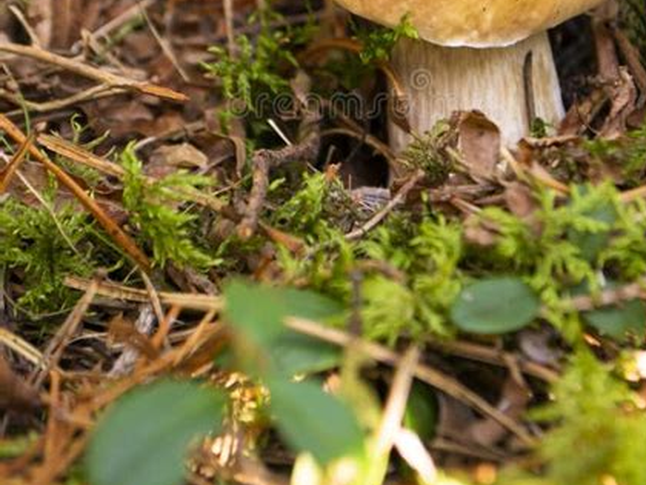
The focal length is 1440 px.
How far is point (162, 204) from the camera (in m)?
0.261
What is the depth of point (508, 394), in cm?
22.9
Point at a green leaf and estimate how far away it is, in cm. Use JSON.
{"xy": [151, 439], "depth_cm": 20.4}
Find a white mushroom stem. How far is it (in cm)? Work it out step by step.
Pixel: (477, 85)
Opposite edges: (402, 85), (559, 85)
Apparent span = 559 - 402 = 157 px
Real span: about 3.1 cm
Distance from the camera = focal length * real span / apparent span = 1440 * 3.1 / 157 = 28.4 cm
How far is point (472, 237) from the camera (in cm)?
23.9
